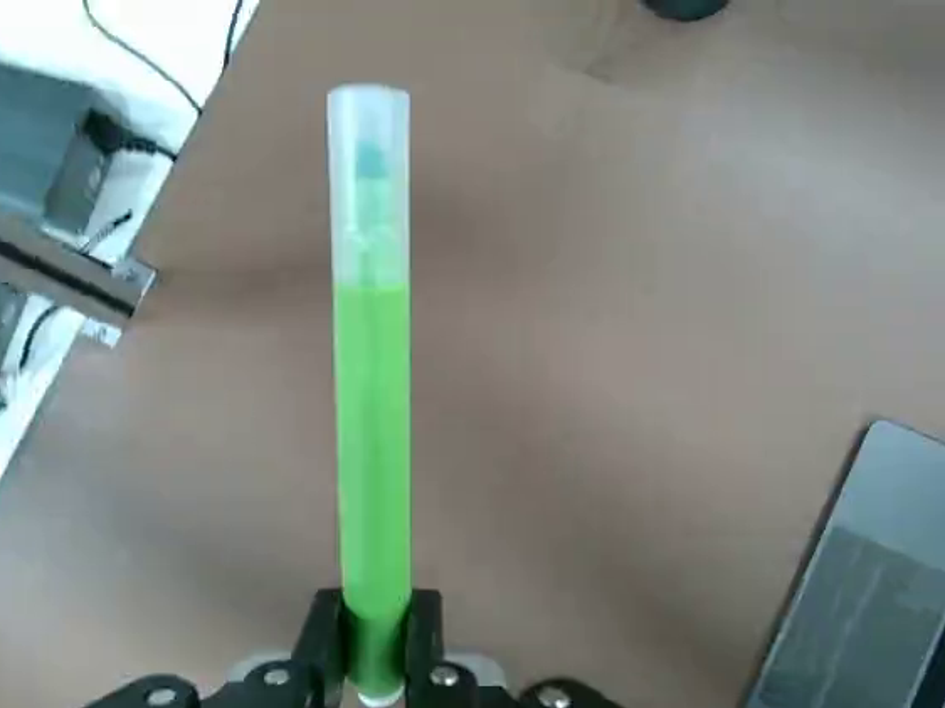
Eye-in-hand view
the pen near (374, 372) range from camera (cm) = 12.6
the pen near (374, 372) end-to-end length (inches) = 5.0
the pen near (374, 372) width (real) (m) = 0.015
